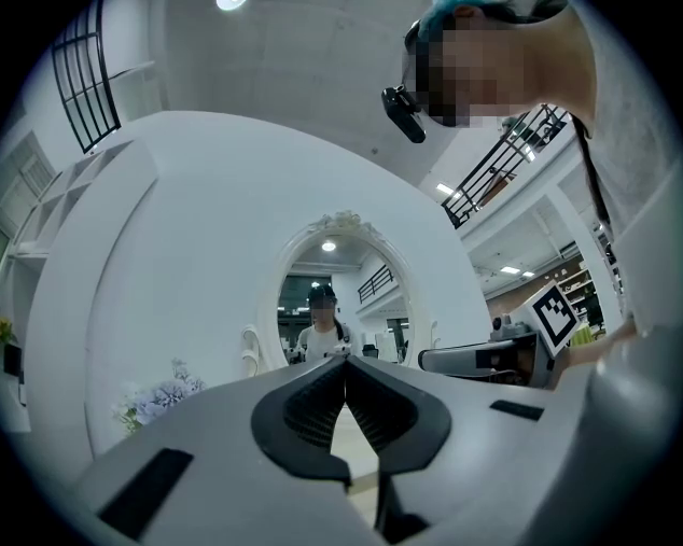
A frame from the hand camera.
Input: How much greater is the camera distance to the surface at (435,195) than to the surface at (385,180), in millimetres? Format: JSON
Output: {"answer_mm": 3312}
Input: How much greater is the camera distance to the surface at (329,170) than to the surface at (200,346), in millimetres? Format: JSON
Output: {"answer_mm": 497}
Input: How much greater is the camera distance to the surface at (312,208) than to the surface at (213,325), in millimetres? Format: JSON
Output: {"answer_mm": 279}
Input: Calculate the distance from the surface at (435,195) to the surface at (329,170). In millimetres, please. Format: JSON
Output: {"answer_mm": 4902}
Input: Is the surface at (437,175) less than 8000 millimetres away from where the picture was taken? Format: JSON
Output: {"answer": true}
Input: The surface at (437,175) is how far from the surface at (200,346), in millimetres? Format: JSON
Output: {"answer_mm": 5305}
